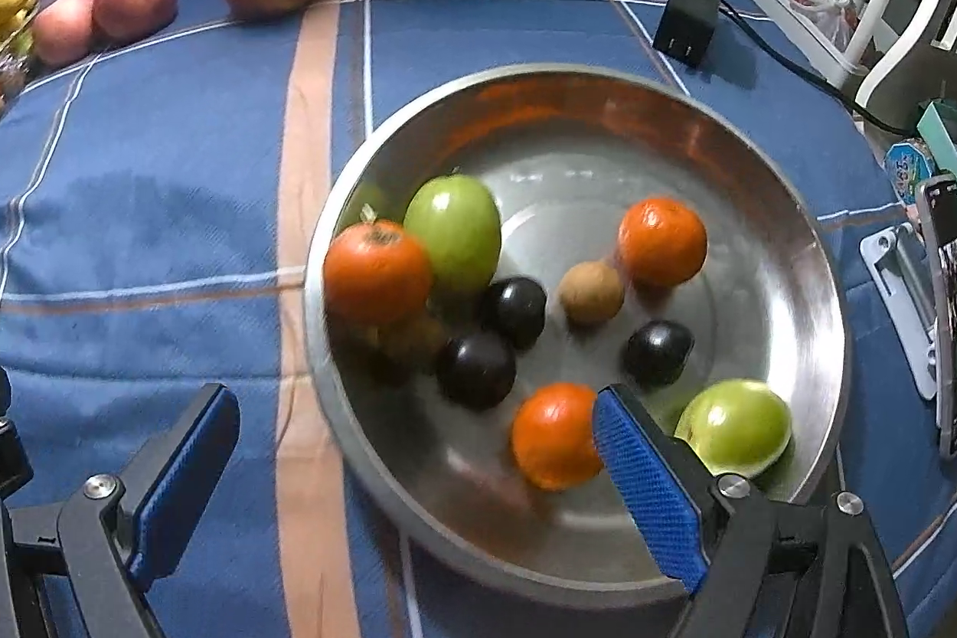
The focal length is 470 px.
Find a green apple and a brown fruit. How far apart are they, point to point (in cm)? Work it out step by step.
Green apple: at (450, 215), depth ~ 17.2 cm
Brown fruit: at (590, 291), depth ~ 17.1 cm
Difference in the image plane ~ 6.1 cm
Depth difference = 17.2 - 17.1 = 0.1 cm
Straight-line distance = sqrt(difference in the image plane**2 + depth difference**2) = sqrt(6.1**2 + 0.1**2) = 6.1 cm
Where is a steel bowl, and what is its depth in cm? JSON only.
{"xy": [565, 146], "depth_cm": 22.8}
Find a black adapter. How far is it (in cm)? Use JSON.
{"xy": [688, 21], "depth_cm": 24.5}
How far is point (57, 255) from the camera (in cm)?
21.6
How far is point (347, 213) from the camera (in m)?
0.181
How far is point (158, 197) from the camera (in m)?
0.226
